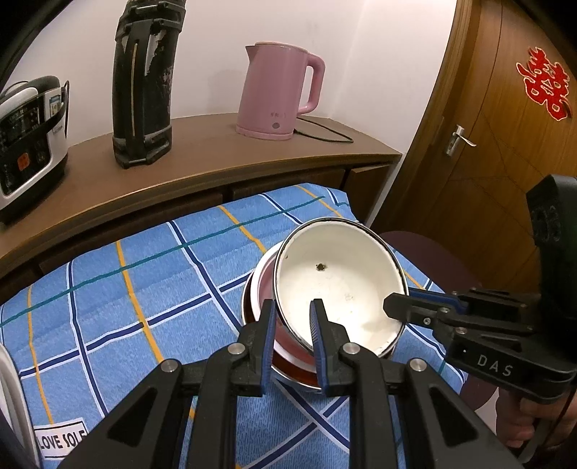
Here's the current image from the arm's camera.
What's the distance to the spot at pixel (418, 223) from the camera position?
96.9 cm
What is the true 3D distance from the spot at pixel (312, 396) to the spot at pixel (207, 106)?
74.9 cm
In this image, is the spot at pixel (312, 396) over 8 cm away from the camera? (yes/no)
yes
